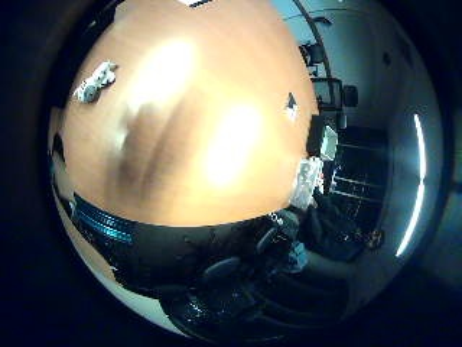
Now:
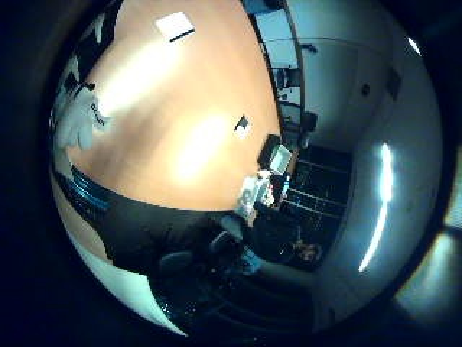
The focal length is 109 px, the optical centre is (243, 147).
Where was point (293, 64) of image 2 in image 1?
[312, 39]
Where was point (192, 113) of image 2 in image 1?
[240, 87]
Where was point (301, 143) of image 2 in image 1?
[339, 123]
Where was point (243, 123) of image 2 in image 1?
[290, 103]
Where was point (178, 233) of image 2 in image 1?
[222, 236]
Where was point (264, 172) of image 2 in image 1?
[314, 159]
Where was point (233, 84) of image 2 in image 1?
[274, 54]
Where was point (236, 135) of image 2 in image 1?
[285, 117]
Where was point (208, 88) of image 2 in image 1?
[252, 56]
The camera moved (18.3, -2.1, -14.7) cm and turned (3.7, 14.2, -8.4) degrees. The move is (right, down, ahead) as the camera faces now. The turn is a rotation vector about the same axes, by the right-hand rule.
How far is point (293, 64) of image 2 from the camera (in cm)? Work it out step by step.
In image 1: (312, 39)
Lens distortion: too large to triangulate
Depth by eye ≈ 197.1 cm
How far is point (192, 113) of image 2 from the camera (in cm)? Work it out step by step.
In image 1: (240, 87)
Lens distortion: too large to triangulate
Depth by eye ≈ 49.1 cm
